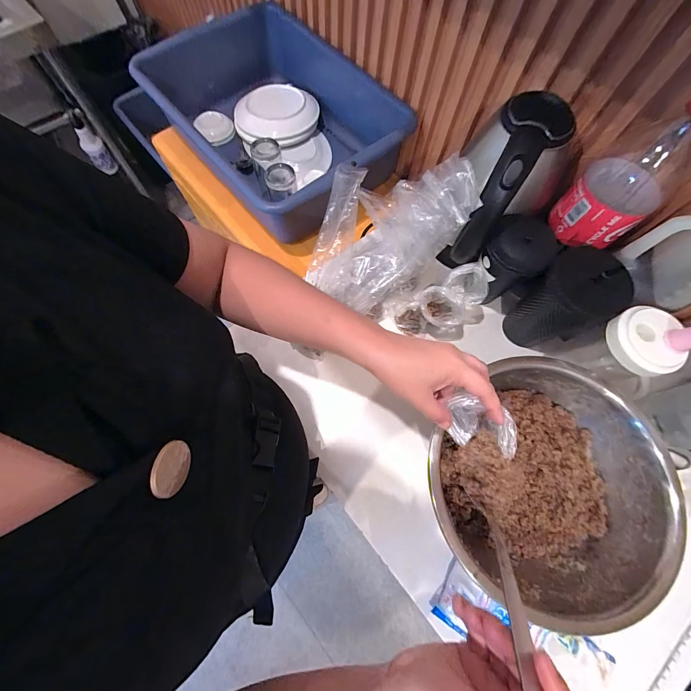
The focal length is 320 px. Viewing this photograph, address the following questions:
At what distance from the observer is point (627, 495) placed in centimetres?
40.7

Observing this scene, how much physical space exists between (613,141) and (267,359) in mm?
571

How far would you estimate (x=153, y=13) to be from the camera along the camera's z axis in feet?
3.528

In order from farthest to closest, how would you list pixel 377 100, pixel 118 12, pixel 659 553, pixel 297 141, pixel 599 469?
pixel 118 12 → pixel 297 141 → pixel 377 100 → pixel 599 469 → pixel 659 553

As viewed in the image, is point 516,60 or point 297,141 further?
point 297,141

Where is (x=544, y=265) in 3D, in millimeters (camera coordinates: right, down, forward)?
(261, -104, 415)

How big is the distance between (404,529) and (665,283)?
1.468ft

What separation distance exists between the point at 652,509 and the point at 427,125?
0.705m

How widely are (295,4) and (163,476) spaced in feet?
2.921

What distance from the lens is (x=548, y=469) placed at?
1.370ft

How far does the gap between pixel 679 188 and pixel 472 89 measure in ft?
1.138

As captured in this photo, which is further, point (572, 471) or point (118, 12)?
point (118, 12)

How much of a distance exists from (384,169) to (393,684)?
822 millimetres

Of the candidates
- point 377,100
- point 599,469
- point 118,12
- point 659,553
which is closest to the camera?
point 659,553

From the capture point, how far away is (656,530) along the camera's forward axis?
14.48 inches

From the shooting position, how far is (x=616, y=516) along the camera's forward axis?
1.363 ft

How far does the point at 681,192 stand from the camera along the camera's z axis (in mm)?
403

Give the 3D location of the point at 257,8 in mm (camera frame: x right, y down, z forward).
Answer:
(-196, -752, 707)

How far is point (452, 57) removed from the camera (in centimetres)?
53.9

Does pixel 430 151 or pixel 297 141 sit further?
pixel 297 141

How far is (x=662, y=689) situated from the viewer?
38.8 cm

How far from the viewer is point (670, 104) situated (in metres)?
0.370

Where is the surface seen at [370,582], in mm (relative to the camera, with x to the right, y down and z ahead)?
(88, 832, 1115)
